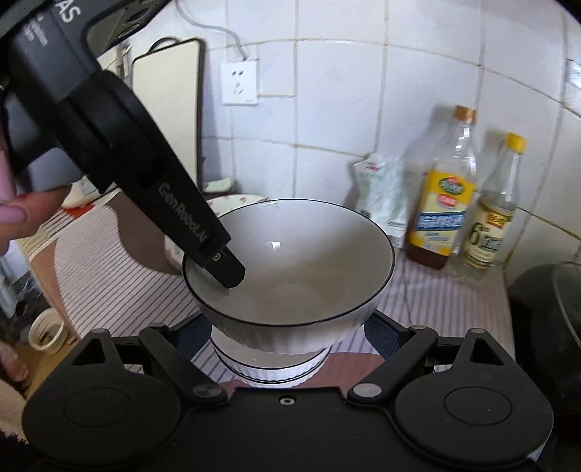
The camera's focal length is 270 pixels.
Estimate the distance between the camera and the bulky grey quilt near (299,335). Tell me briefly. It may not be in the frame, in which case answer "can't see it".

can't see it

Need depth of the held bowl near (301,275) from the camera. Use a full sentence. It may not be in the frame, in which case answer "can't see it".

The camera's distance to the held bowl near (301,275) comes out to 169 millimetres.

